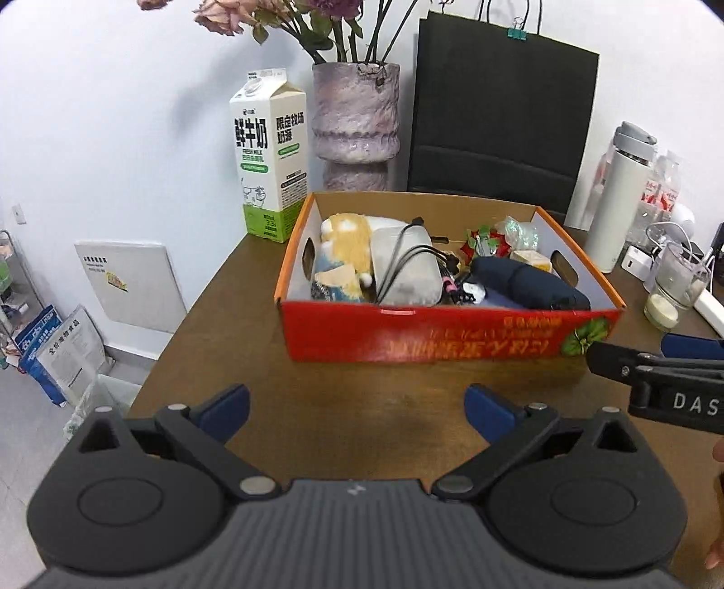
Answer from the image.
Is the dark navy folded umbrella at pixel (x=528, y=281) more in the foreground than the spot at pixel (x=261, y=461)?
Nope.

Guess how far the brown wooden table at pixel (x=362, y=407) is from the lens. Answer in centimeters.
26.4

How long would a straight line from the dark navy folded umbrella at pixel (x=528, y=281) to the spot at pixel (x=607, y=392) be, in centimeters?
14.7

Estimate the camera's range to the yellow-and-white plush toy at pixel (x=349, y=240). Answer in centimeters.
36.1

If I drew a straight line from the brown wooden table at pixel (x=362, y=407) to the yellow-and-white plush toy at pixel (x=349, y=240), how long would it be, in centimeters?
18.0

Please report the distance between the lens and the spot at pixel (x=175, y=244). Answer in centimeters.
75.0

